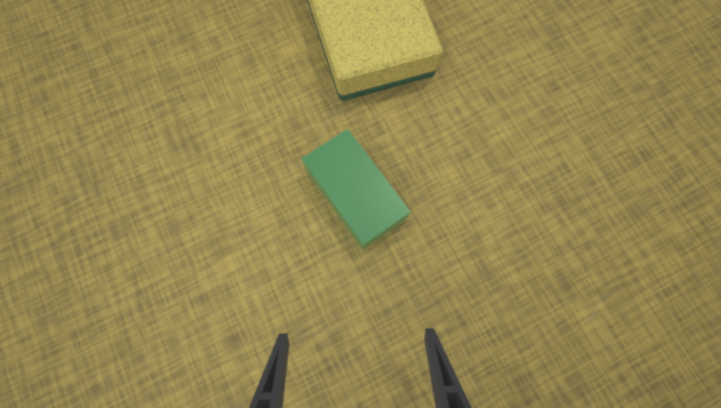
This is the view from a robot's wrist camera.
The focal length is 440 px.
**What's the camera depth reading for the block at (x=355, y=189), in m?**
0.226 m

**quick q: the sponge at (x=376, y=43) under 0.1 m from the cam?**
no

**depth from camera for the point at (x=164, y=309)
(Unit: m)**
0.226 m

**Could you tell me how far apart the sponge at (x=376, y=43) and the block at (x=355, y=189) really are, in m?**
0.081 m

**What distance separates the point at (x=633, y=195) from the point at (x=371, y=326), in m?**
0.164 m

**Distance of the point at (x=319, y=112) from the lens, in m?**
0.256 m

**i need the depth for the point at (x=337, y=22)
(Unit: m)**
0.240 m

